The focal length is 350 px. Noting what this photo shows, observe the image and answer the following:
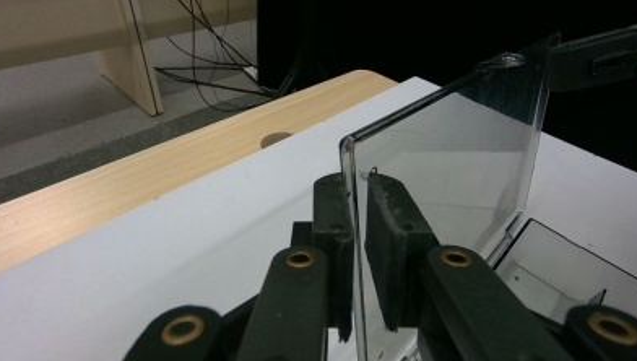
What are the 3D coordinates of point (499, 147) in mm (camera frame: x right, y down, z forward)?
(110, -20, 211)

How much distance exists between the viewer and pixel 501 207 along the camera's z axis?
23.8 centimetres

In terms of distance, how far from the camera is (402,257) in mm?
76

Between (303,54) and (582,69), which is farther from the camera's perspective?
(303,54)

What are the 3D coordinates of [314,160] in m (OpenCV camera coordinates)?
(-0.004, -0.020, 0.355)

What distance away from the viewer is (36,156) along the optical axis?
1344mm

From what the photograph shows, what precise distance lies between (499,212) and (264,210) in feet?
0.59

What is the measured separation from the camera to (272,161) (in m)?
0.35

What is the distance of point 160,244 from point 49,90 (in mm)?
1916

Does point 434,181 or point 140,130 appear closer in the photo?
point 434,181

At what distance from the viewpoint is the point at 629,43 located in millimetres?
180

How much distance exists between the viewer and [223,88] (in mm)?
1829

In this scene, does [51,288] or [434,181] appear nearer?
[434,181]

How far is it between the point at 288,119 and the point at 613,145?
740 mm

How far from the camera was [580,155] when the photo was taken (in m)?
0.40

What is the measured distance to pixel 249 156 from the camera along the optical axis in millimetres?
351

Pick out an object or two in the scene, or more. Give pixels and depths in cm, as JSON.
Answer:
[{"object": "lid", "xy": [446, 161], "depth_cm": 16.8}]

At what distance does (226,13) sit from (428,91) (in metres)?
1.33
